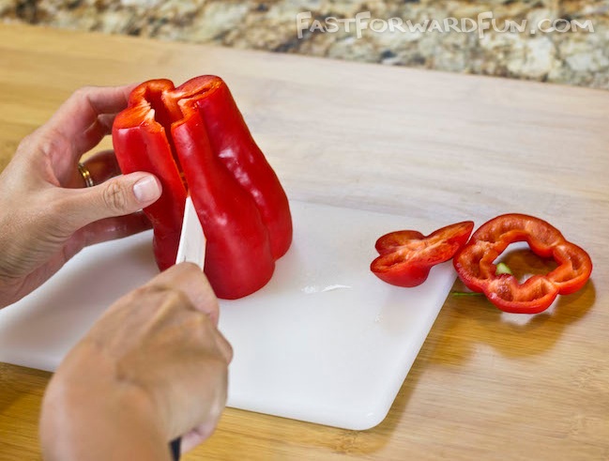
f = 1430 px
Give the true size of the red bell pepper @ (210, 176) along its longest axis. 12.4 centimetres
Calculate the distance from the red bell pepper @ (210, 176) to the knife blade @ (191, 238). 4.6 centimetres
